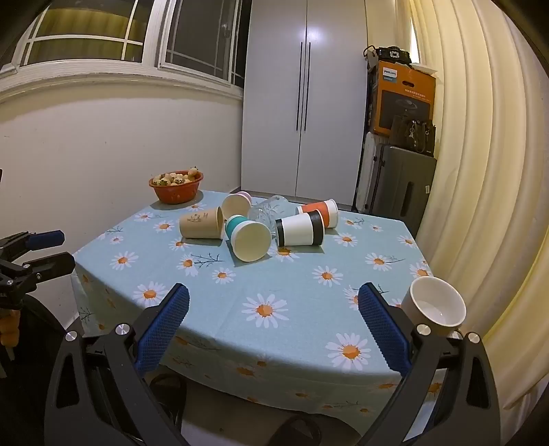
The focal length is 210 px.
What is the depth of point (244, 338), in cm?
24.0
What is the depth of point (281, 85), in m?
1.42
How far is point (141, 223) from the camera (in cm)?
49.1
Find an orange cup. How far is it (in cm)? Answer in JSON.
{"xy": [326, 208], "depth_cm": 48.0}
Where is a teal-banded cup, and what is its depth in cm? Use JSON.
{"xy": [248, 237], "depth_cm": 36.8}
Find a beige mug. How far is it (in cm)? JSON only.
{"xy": [431, 302], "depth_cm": 23.2}
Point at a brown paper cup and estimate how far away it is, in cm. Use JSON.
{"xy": [202, 223], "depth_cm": 41.2}
